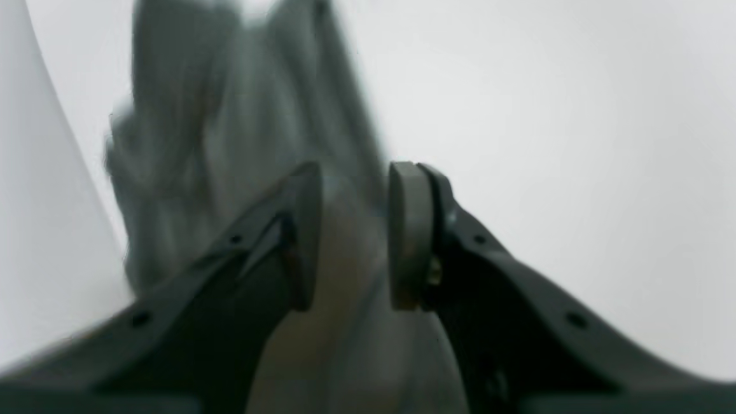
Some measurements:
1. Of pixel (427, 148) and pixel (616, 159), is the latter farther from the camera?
no
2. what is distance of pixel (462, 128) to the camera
15 cm
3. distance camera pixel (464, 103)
14 cm
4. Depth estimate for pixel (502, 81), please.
14 cm
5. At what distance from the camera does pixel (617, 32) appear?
12 cm
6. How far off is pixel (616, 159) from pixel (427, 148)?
7 cm
